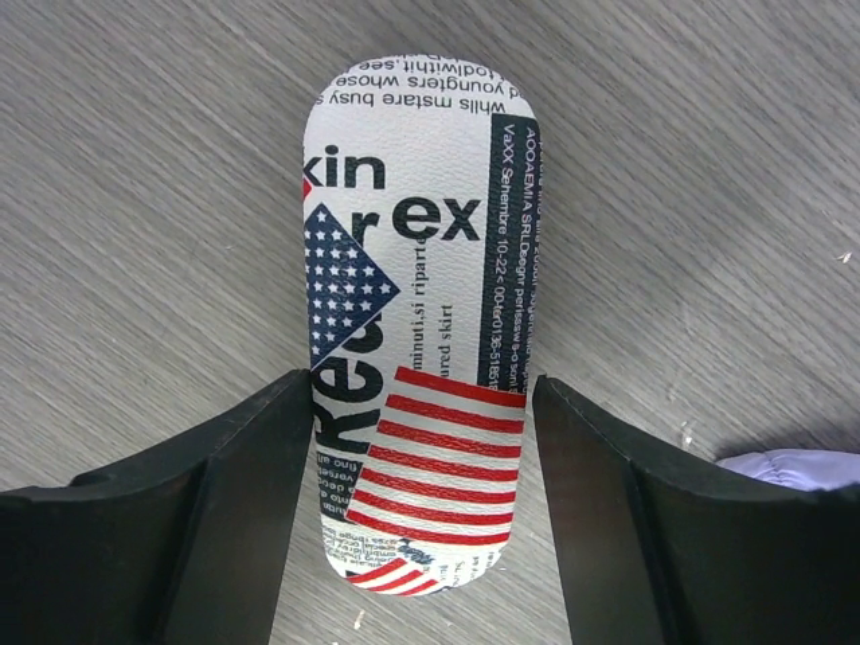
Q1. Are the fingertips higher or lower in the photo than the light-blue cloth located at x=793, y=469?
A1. higher

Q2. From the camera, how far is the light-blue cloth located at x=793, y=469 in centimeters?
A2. 16.1

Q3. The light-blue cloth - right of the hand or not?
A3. yes

